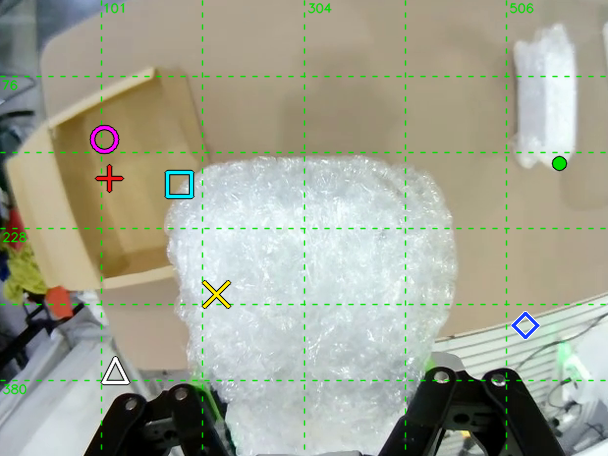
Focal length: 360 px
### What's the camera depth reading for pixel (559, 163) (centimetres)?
about 35.8 centimetres

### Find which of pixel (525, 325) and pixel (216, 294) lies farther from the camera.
pixel (525, 325)

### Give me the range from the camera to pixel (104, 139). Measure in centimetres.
about 45.6 centimetres

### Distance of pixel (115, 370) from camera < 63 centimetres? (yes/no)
no

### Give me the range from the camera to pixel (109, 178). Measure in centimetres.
about 47.4 centimetres

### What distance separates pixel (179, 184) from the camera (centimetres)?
about 47.2 centimetres

